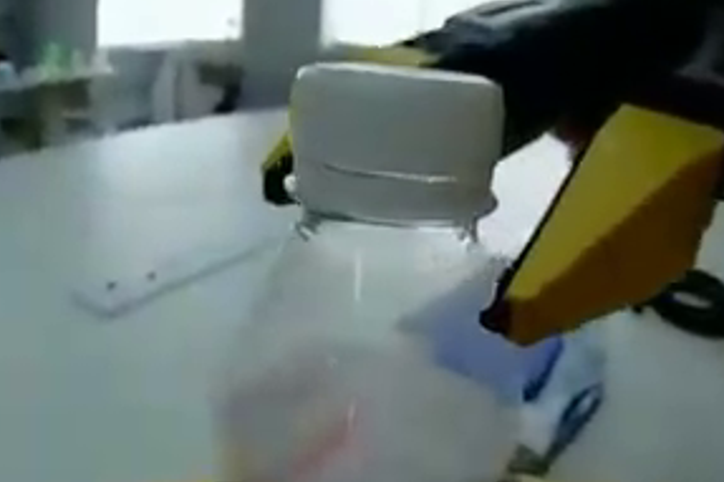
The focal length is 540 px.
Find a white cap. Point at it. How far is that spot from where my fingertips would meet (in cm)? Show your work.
Where the fingertips would meet: at (340, 468), depth ≈ 12.4 cm
White cap: at (394, 142), depth ≈ 6.9 cm
Ahead = object depth − fingertip depth = 6.9 − 12.4 = -5.5 cm
Right of the fingertips ≈ 0.8 cm
Down from the fingertips ≈ -6.6 cm
Total distance = √(ahead² + right² + down²) = √((-5.5)² + 0.8² + (-6.6)²) = 8.6 cm
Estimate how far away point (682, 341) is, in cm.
35.4
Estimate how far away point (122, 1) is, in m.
3.603
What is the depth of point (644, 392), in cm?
29.6
